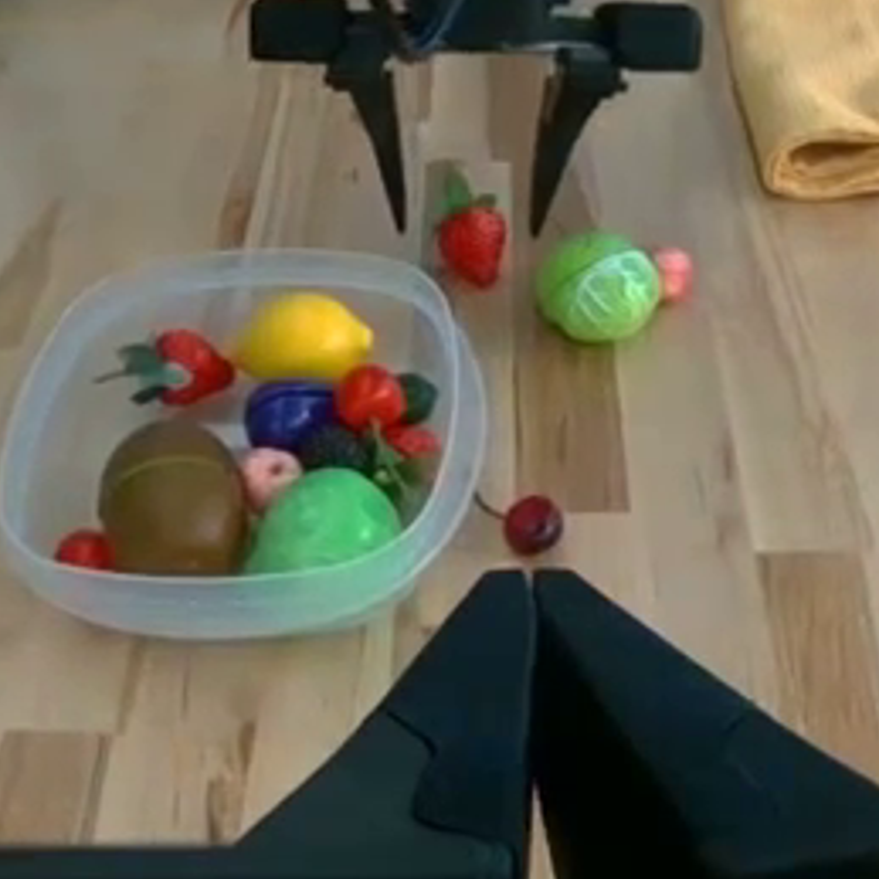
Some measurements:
where is the green ball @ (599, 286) relative to the camera? answer as x, y, z in inches, using x right, y down, z forward.
=> [2.6, -2.3, 17.8]
